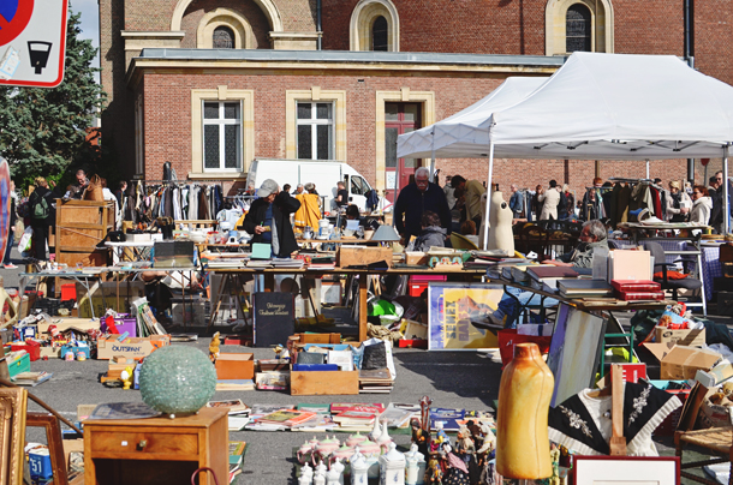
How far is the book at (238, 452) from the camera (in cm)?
572.3
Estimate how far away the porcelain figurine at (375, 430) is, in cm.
580.1
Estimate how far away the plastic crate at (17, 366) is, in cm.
842.2
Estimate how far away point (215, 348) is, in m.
8.703
